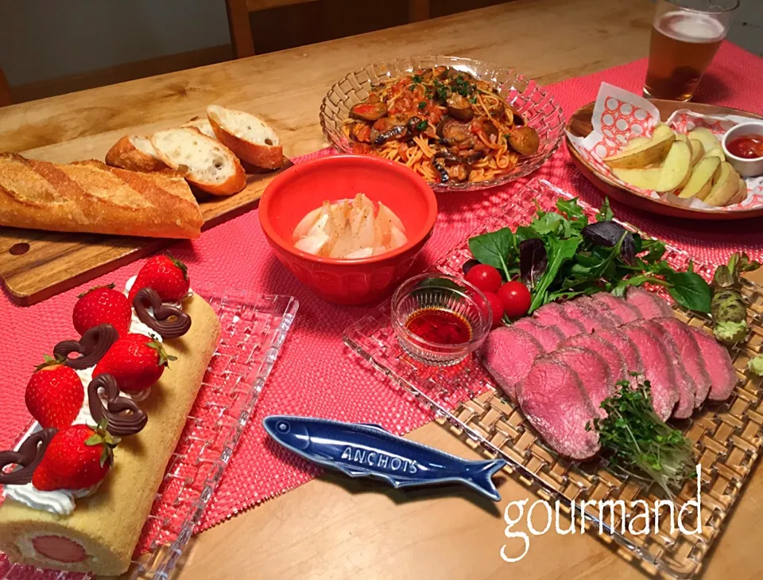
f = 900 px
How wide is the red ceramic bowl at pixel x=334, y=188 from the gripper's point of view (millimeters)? ~145mm
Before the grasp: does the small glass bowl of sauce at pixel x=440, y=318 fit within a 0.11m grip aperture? yep
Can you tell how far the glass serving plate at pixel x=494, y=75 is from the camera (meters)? ~1.01m
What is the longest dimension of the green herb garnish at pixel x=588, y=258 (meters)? ~0.20m
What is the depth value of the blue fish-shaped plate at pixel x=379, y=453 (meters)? ~0.64m
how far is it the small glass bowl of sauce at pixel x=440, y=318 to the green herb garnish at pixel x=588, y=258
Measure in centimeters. ~14cm
